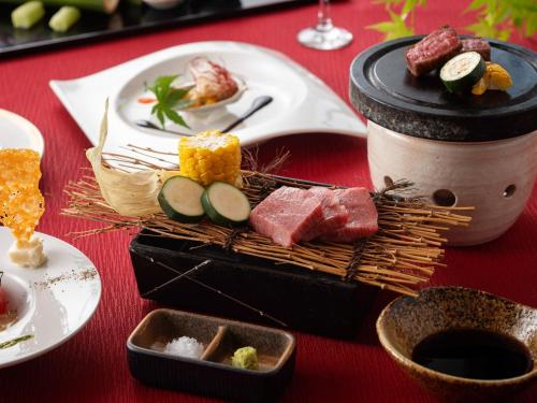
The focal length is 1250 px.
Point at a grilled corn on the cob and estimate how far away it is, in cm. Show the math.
Position in the image: (211, 158)
Edges: (179, 152), (240, 163)
Apparent span = √((240 - 179)² + (163 - 152)²) = 62 px
Actual span ≈ 4.5 cm
Depth = focal length × actual span / apparent span = 1250 × 4.5 / 62 = 90.7 cm
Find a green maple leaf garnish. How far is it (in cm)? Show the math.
Position in the image: (169, 100)
Edges: (163, 75), (175, 123)
Apparent span = √((175 - 163)² + (123 - 75)²) = 49 px
Actual span ≈ 4.5 cm
Depth = focal length × actual span / apparent span = 1250 × 4.5 / 49 = 114.8 cm
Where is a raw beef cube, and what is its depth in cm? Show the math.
Position in the image: (287, 215)
Edges: (251, 226), (320, 204)
Apparent span = √((320 - 251)² + (226 - 204)²) = 72 px
Actual span ≈ 5.2 cm
Depth = focal length × actual span / apparent span = 1250 × 5.2 / 72 = 90.3 cm
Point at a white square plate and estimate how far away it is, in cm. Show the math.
Position in the image: (237, 58)
Edges: (55, 92), (353, 112)
Apparent span = √((353 - 55)² + (112 - 92)²) = 299 px
Actual span ≈ 28.6 cm
Depth = focal length × actual span / apparent span = 1250 × 28.6 / 299 = 119.6 cm
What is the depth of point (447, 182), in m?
0.942
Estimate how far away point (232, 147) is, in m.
0.925
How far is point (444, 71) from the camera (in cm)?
94.2
